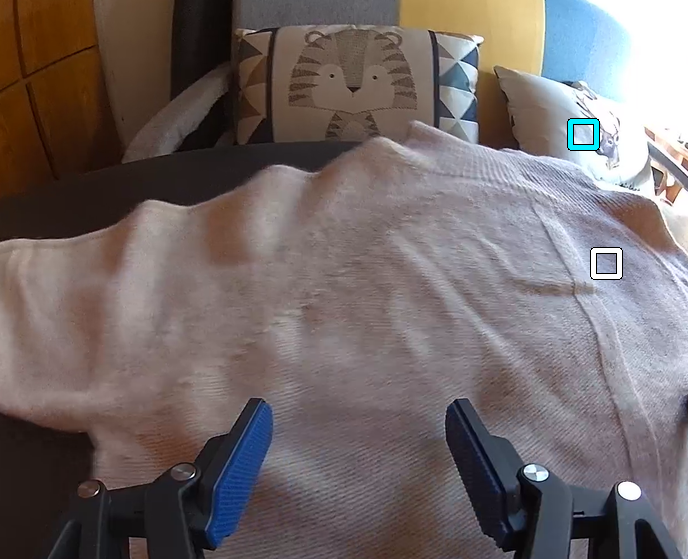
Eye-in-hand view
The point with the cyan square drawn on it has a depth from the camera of 23.2 inches.
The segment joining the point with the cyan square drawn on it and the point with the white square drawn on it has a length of 25.0 inches.
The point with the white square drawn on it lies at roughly 7.2 inches from the camera.
